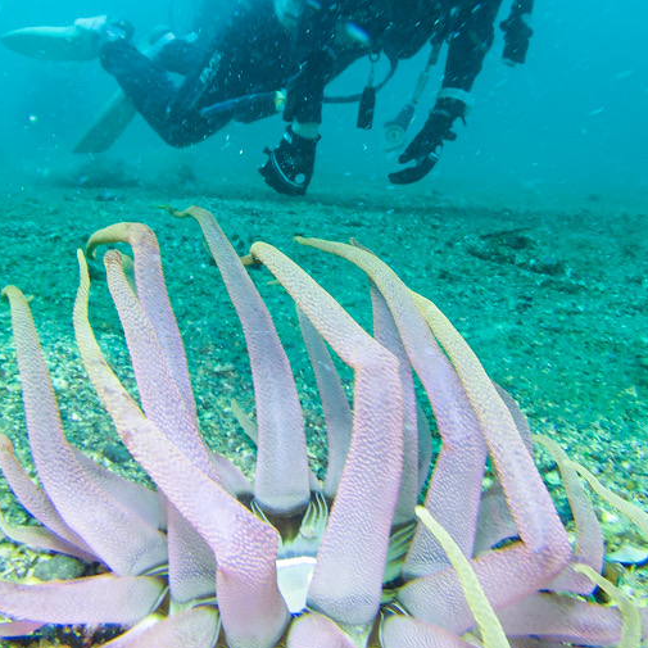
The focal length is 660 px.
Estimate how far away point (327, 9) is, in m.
1.14
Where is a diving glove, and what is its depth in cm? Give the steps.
Pixel: (425, 148)
Opposite edges: (400, 182), (448, 100)
Size in pixels = √((448 − 400)² + (182 − 100)²) = 95 px
Actual size ≈ 17.3 cm
Distance from the camera = focal length × actual size ÷ size in pixels = 660 × 17.3 ÷ 95 = 120.2 cm
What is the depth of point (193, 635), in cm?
33.3
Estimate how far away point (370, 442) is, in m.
0.34
